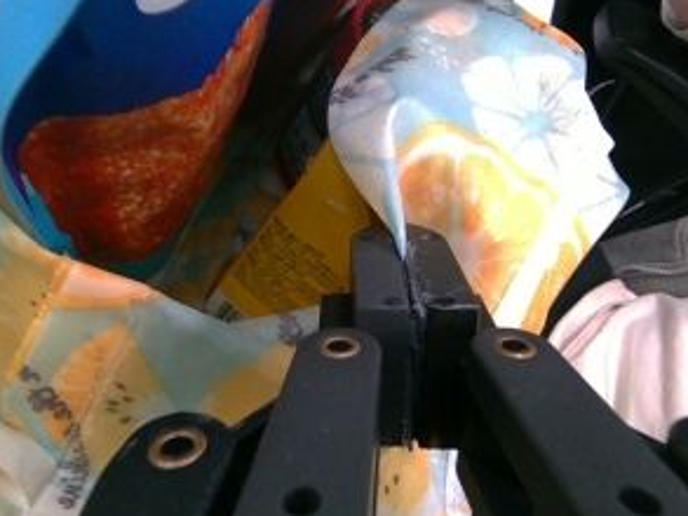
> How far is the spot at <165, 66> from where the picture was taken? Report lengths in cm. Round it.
8 cm
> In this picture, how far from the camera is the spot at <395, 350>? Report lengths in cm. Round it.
8 cm
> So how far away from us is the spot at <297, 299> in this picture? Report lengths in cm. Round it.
14 cm
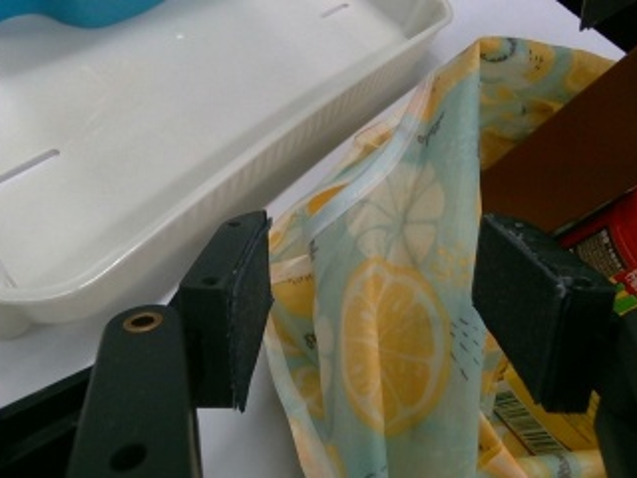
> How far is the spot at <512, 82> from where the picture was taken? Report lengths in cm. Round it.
18 cm
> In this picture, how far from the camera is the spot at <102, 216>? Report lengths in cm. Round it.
19 cm
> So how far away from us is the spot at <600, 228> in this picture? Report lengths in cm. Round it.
21 cm
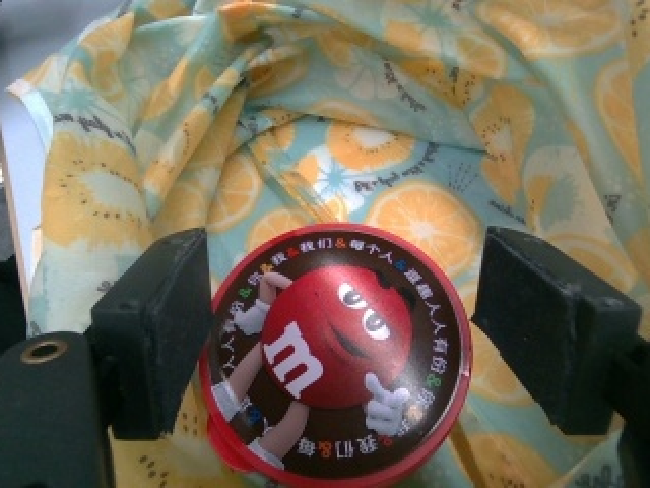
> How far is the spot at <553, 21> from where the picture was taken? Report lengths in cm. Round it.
15 cm
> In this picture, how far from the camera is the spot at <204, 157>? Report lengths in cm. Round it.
21 cm
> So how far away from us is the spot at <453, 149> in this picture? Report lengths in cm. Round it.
22 cm
